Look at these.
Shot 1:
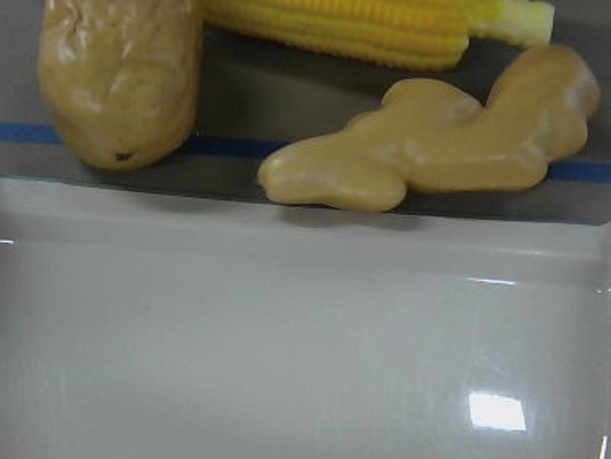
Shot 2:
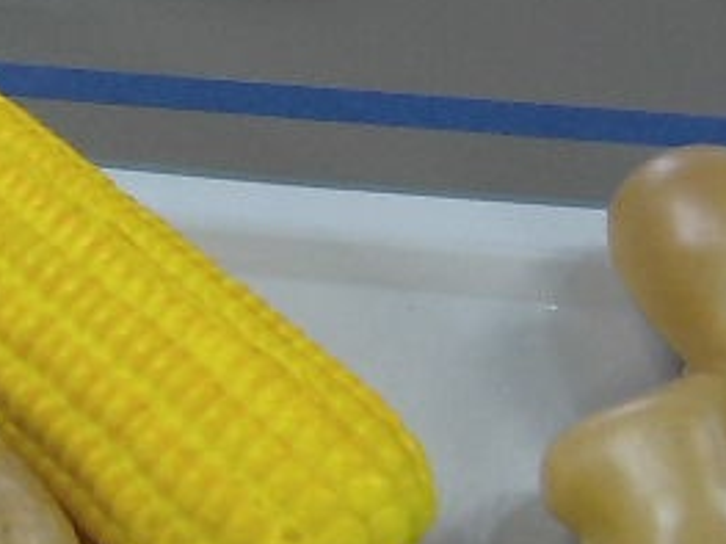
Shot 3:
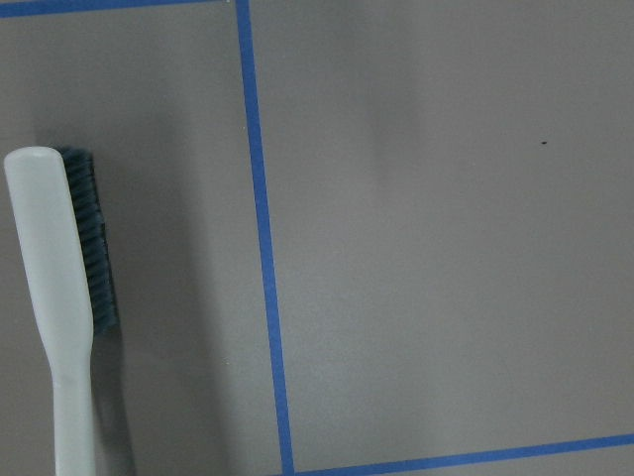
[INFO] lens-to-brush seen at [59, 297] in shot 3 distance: 31.3 cm
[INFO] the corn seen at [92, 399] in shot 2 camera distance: 18.2 cm
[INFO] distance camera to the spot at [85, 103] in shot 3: 34.8 cm
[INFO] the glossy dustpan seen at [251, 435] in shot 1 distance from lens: 21.4 cm
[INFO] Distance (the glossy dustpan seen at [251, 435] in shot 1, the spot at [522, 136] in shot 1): 13.2 cm
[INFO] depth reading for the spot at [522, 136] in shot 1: 25.4 cm
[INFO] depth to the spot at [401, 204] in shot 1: 27.5 cm
